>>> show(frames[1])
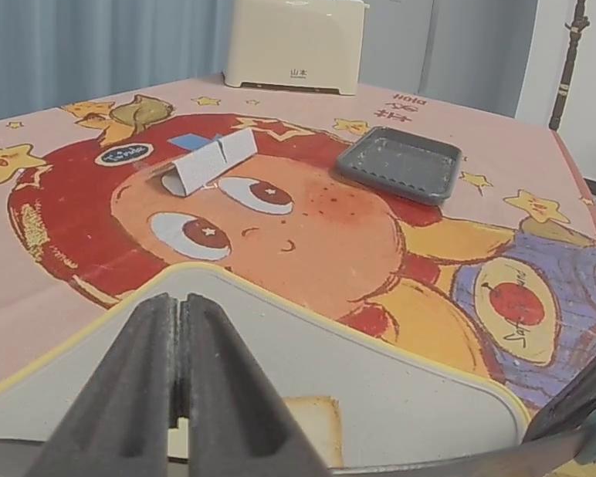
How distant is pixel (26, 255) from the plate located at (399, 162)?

35.5cm

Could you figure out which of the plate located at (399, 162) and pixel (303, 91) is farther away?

pixel (303, 91)

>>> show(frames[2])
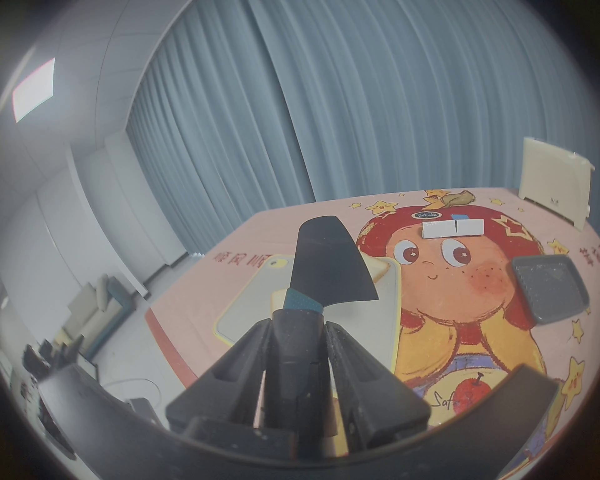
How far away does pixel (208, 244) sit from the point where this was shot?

220.8cm

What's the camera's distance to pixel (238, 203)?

147.5cm

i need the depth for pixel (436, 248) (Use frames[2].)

21.5cm

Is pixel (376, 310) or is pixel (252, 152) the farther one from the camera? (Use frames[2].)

pixel (252, 152)

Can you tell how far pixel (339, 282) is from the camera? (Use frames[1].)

25.8cm

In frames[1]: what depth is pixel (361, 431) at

17.4cm

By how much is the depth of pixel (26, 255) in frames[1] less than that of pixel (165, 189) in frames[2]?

172.2cm

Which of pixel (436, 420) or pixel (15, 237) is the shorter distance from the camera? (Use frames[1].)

pixel (436, 420)

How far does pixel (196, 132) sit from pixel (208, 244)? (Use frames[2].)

153.7cm

